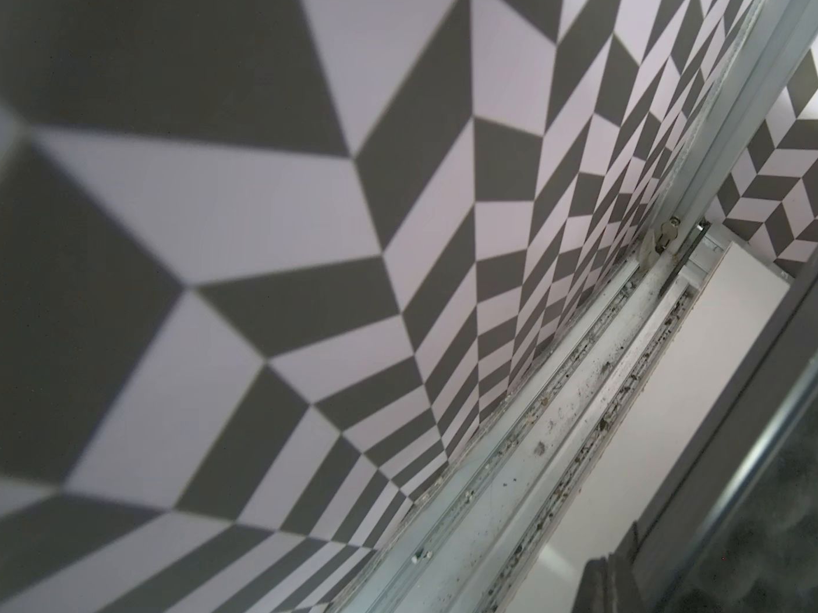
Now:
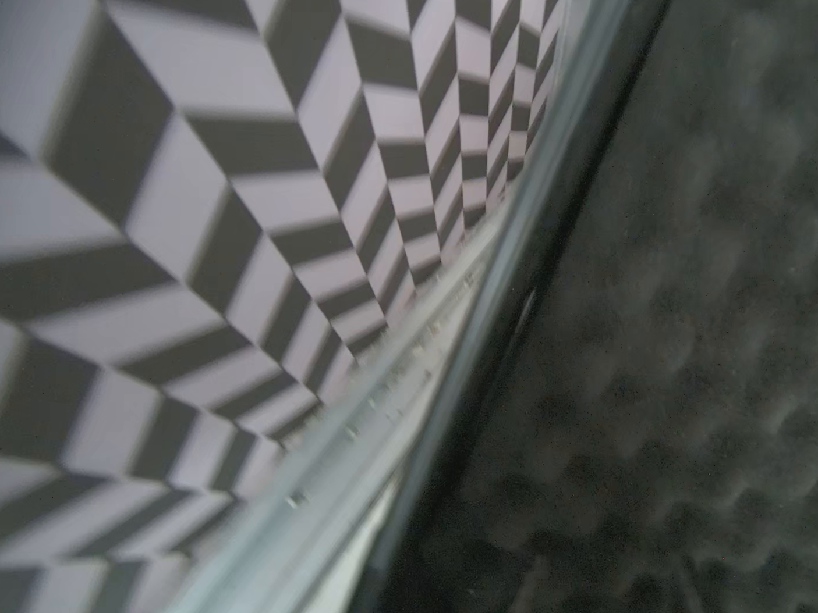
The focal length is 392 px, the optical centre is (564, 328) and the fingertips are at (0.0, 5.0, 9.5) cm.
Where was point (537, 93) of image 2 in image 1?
[641, 180]
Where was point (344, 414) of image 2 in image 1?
[466, 477]
